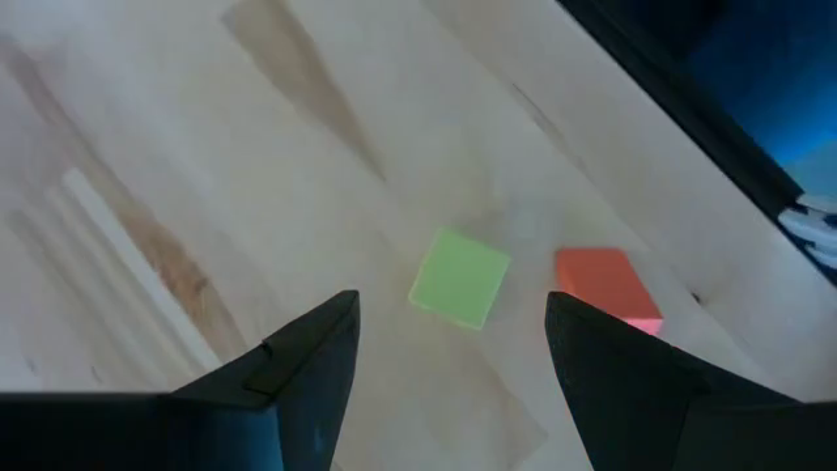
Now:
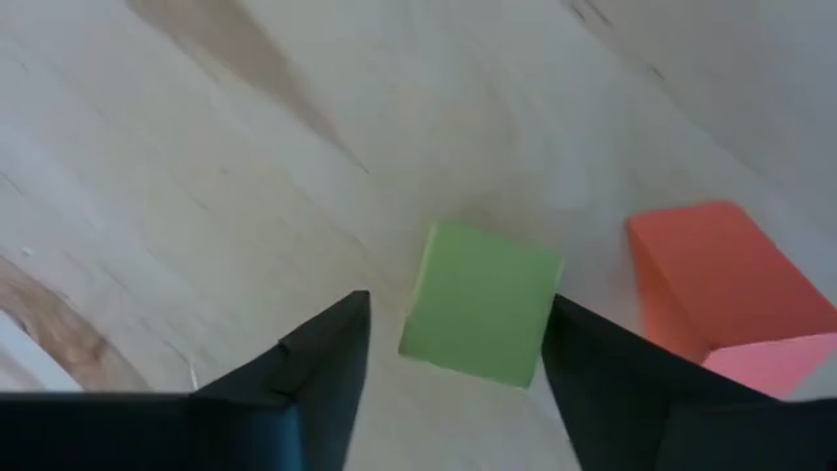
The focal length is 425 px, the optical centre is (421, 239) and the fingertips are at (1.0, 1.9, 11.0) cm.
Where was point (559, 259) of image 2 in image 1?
[506, 258]
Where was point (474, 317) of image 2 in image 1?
[455, 285]
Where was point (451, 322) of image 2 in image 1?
[442, 286]
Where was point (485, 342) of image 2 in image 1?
[460, 299]
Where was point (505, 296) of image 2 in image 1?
[474, 276]
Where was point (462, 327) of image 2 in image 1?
[447, 290]
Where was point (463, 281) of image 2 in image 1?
[451, 264]
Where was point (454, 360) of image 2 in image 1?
[441, 308]
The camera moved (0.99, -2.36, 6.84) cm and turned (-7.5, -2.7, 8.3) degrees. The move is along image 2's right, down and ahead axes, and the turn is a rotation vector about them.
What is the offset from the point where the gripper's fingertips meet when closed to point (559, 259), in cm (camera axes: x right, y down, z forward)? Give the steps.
Same point in image 1: (506, 258)
Lens distortion: small
Without the rotation = (506, 258) rotated by (7.5, 2.7, -8.3) degrees = (525, 188)
Disparity in y = 188 - 259 = -71 px
Pixels from centre = 188 - 239 = -51 px
Depth = (focal length * move down - pixels from centre * move ahead) / disparity = (425 * (-2.36) - (-51) * 6.84) / (-71) = (-1003 - (-348.84)) / (-71) = -654.16 / (-71) = 9.2 cm
Right of the camera = (x - centre x) * depth / focal length = (559 - 421) * 9.2 / 425 = 3.0 cm
Down from the camera = (y - centre y) * depth / focal length = (259 - 239) * 9.2 / 425 = 0.4 cm
From the fingertips = (right, down, depth) - fingertips = (3.0, 0.4, 9.2) - (1.0, 1.9, 11.0) = (2.0, -1.5, -1.8) cm
Is that point where the fingertips would close? no
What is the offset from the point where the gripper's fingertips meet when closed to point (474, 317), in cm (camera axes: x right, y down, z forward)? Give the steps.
Same point in image 1: (455, 285)
Lens distortion: small
Without the rotation = (455, 285) rotated by (7.5, 2.7, -8.3) degrees = (477, 223)
Disparity in y = 223 - 317 = -94 px
Pixels from centre = 223 - 239 = -16 px
Depth = (focal length * move down - pixels from centre * move ahead) / disparity = (425 * (-2.36) - (-16) * 6.84) / (-94) = (-1003 - (-109.44)) / (-94) = -893.56 / (-94) = 9.5 cm
Right of the camera = (x - centre x) * depth / focal length = (474 - 421) * 9.5 / 425 = 1.2 cm
Down from the camera = (y - centre y) * depth / focal length = (317 - 239) * 9.5 / 425 = 1.7 cm
From the fingertips = (right, down, depth) - fingertips = (1.2, 1.7, 9.5) - (1.0, 1.9, 11.0) = (0.2, -0.2, -1.5) cm
Is that point where the fingertips would close? yes
